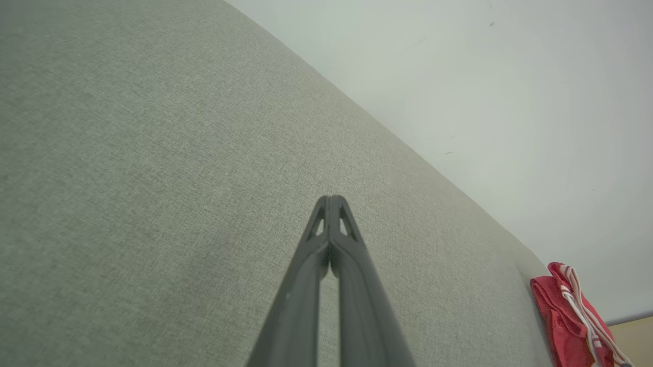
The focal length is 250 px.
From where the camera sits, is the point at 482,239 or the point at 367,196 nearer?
the point at 367,196

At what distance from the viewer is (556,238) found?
792 mm

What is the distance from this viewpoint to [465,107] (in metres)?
0.572

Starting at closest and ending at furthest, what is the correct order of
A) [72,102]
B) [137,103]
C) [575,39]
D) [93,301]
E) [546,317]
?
[93,301] < [72,102] < [137,103] < [546,317] < [575,39]

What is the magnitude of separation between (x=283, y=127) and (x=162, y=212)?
0.452ft

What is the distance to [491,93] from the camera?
542 mm

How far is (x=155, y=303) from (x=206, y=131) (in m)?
0.127

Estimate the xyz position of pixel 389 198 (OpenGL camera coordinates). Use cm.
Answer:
(7.3, -1.8, -29.5)

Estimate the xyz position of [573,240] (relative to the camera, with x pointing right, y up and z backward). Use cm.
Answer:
(79.9, -18.7, -78.3)

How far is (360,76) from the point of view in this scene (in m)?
0.562

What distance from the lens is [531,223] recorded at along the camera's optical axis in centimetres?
76.7

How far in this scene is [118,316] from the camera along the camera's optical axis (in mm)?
122

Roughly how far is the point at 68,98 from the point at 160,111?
0.177 feet

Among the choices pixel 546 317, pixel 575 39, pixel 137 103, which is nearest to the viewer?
pixel 137 103

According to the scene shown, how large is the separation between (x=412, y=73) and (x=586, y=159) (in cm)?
50.6

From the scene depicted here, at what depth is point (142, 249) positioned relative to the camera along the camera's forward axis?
139mm

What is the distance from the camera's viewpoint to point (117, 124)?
0.164 m

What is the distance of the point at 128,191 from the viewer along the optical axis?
148 mm

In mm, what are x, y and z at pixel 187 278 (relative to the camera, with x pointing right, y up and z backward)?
(-81, -56, -145)

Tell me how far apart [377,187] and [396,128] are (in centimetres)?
38.9

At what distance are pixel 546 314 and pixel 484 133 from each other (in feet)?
1.313

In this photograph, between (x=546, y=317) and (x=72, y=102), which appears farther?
(x=546, y=317)

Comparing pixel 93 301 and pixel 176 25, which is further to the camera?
pixel 176 25
